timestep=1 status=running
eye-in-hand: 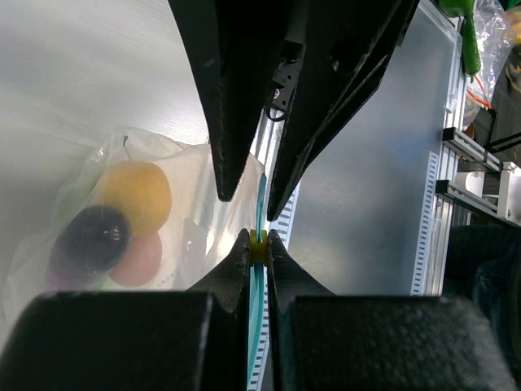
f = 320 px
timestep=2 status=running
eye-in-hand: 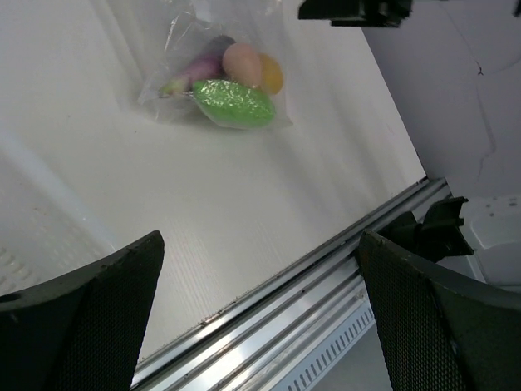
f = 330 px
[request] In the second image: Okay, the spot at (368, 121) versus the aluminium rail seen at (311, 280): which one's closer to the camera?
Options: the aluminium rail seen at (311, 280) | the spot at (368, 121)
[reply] the aluminium rail seen at (311, 280)
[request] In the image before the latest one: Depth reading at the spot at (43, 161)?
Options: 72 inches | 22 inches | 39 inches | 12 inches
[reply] 12 inches
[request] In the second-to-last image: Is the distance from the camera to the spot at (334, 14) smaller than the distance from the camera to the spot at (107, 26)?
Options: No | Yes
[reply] Yes
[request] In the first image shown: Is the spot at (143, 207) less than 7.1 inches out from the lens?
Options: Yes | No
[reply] No
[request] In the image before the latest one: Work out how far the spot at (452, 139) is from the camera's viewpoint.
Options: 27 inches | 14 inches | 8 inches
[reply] 27 inches
